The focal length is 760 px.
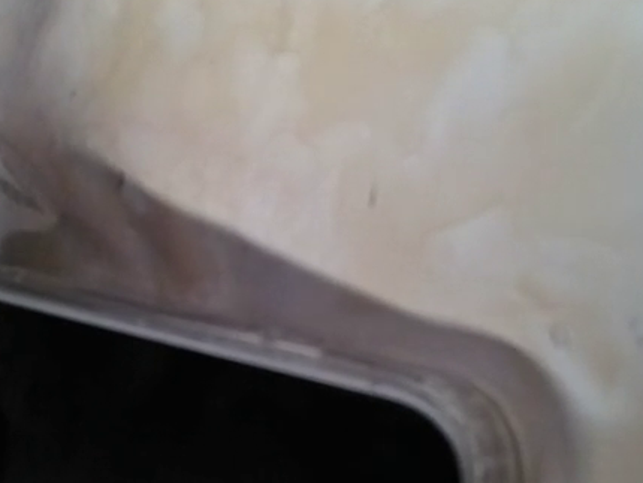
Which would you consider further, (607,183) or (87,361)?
(87,361)

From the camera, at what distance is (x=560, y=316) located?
0.093 metres

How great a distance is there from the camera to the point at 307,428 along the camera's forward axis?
0.341ft

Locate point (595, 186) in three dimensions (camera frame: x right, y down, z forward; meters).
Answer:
(0.034, -0.007, 0.091)

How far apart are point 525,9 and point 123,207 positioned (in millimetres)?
99

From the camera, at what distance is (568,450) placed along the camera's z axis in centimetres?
9.0

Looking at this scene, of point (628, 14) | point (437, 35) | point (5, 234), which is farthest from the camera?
point (5, 234)

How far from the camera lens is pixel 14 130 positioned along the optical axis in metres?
0.212

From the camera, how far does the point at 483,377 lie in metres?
0.099

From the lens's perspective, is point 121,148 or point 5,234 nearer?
point 121,148

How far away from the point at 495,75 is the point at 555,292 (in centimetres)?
3.1

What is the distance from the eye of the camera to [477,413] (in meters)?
0.096

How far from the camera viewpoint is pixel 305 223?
0.125 metres

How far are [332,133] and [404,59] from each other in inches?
0.68

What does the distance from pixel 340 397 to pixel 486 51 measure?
52 millimetres

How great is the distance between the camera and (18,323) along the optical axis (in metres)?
0.135

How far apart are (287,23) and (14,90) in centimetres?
11.9

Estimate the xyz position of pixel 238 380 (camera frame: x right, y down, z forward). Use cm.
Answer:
(-1.2, 2.1, 11.1)

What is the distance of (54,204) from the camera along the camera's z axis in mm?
189

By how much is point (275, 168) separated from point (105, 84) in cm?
6.7

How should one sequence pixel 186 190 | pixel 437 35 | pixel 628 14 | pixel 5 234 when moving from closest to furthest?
pixel 628 14 → pixel 437 35 → pixel 186 190 → pixel 5 234

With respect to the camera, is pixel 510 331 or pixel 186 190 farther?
pixel 186 190

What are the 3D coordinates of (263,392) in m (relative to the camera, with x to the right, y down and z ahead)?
(-0.008, 0.022, 0.108)
